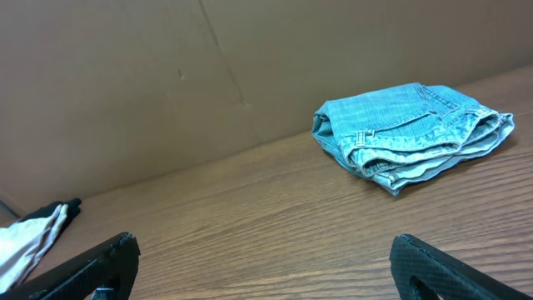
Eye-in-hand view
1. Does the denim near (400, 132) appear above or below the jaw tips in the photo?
above
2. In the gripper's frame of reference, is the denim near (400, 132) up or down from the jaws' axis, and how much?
down: 77 millimeters
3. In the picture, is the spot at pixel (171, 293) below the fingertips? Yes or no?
yes
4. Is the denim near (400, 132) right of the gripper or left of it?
right
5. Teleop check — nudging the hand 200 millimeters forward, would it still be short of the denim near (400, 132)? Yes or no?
yes
